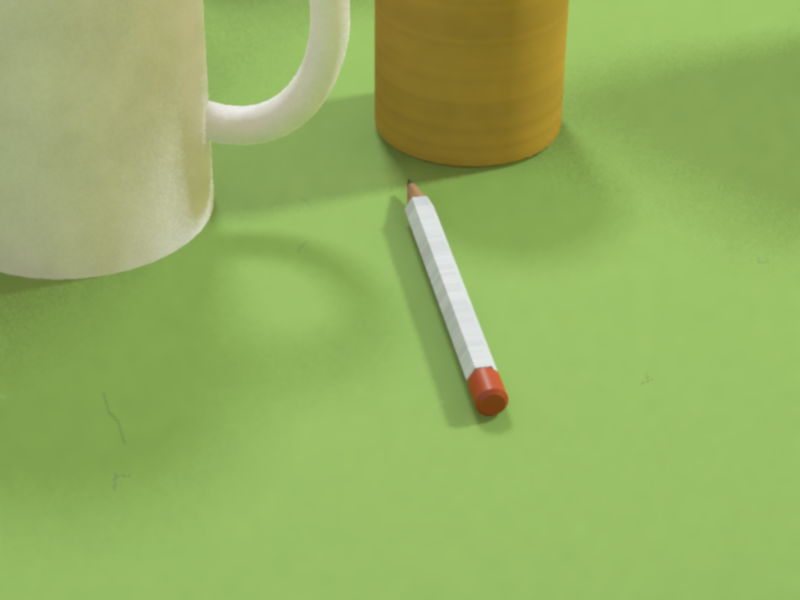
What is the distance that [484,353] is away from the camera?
1.432ft

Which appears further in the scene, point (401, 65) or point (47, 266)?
point (401, 65)

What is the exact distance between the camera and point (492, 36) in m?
0.498

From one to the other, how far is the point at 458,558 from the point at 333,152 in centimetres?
17.0

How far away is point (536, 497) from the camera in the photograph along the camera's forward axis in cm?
40.5

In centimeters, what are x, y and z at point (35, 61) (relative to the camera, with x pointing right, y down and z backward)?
(-8.5, -5.5, -44.0)

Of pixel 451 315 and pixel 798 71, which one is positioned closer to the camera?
pixel 451 315

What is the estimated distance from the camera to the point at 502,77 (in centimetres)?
50.5

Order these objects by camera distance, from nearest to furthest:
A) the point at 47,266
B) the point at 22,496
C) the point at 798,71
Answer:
the point at 22,496
the point at 47,266
the point at 798,71

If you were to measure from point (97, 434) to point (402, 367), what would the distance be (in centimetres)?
7.3

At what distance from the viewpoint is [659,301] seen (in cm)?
46.8

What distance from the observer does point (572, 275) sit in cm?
47.7

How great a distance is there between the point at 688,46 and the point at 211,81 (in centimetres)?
14.7

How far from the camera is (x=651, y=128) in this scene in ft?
1.774

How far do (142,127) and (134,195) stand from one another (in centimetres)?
1.8

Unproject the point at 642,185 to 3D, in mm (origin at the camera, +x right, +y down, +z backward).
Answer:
(66, -31, -514)

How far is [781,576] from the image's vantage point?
0.385 meters

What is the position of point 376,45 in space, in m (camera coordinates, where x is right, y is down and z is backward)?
(-0.006, -0.070, -0.522)

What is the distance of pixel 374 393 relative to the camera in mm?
436

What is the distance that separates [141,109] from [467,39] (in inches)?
3.65

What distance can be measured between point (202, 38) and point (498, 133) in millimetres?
89

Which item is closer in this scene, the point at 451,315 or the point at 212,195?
the point at 451,315

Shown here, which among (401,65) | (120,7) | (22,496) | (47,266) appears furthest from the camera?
(401,65)
